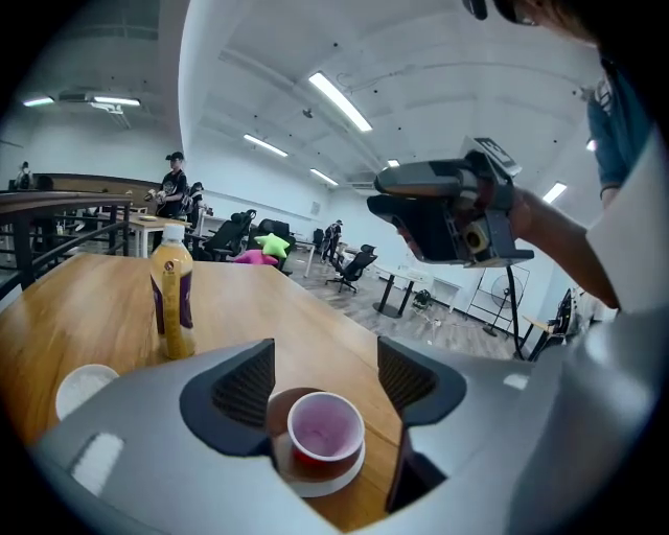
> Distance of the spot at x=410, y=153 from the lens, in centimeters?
332.1 centimeters
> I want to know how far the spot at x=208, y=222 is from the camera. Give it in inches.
159.1 inches
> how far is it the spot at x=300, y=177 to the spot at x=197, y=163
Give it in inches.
144.8 inches
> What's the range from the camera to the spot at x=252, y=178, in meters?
4.574 meters
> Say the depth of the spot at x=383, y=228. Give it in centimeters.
526.2 centimeters
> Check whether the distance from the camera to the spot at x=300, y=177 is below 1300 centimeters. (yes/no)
Yes
